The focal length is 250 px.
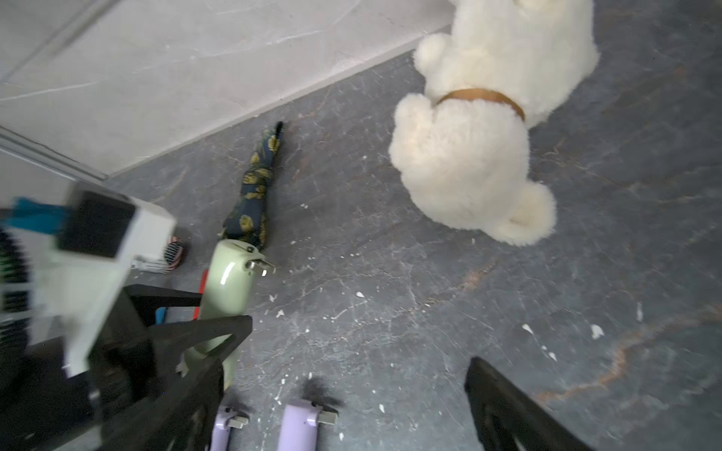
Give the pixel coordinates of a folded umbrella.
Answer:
(254, 195)

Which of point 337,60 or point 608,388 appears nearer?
point 608,388

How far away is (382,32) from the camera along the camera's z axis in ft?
1.278

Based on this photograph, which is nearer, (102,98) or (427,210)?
(427,210)

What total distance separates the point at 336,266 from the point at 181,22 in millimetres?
409

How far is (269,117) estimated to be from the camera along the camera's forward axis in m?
0.462

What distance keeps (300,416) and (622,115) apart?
0.415m

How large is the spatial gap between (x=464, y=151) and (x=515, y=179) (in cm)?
5.3

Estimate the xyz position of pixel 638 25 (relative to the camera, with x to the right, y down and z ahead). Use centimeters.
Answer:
(30.7, -19.7, 26.7)

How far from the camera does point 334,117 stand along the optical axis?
0.399m

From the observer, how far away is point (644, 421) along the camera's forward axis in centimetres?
18.1

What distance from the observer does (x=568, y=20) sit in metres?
0.207

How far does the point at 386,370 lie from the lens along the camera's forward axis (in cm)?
25.6

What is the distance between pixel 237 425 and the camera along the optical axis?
286 millimetres

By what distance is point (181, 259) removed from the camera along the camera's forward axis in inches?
16.97

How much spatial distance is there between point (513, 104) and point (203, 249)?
1.474 feet

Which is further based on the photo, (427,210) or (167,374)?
(427,210)

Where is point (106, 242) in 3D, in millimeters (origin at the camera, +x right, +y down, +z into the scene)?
(-126, 8, 132)
